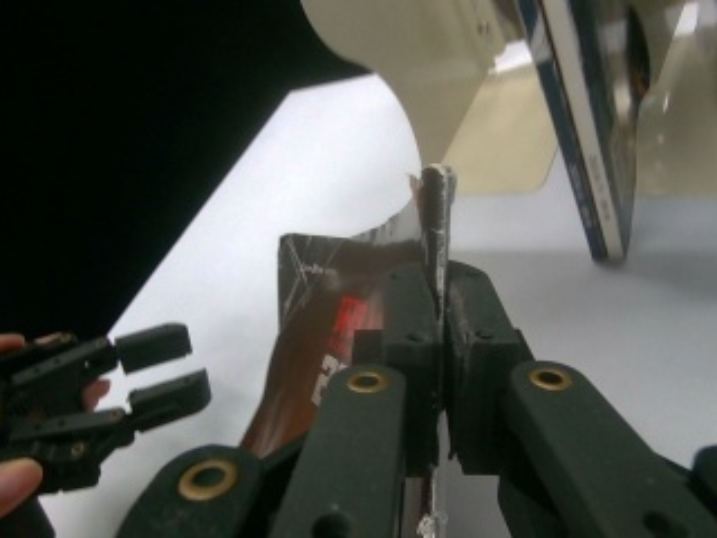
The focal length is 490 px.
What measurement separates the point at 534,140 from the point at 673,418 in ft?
0.644

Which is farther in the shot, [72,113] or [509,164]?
[72,113]

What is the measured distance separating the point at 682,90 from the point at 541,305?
15.9cm

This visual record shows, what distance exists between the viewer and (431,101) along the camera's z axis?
0.343 m

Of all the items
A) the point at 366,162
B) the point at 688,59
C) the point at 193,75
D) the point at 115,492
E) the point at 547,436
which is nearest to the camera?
the point at 547,436

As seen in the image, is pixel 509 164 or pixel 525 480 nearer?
pixel 525 480

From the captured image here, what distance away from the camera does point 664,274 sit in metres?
0.214

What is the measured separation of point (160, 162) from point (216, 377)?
106.5 centimetres

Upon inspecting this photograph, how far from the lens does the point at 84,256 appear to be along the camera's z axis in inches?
45.28

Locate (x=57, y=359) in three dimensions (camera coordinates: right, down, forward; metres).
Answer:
(-0.170, 0.051, 0.284)

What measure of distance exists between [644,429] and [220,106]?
1.407 meters

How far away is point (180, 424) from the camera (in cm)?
33.9

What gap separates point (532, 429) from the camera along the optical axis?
6.2 centimetres

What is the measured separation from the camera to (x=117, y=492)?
33.2cm

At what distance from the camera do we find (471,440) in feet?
0.258

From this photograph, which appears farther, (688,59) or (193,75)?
(193,75)

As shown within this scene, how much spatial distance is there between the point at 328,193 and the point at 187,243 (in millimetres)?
177

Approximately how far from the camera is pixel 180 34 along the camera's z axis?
128.8cm

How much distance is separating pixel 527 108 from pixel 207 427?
0.307 m

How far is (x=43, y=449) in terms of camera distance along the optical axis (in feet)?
0.761

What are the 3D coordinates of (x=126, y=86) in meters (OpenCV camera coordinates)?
(-0.554, -0.438, 1.199)

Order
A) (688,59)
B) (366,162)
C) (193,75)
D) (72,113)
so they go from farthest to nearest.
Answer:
(193,75)
(72,113)
(366,162)
(688,59)

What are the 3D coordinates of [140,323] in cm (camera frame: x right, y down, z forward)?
(-19.8, 5.0, 45.6)
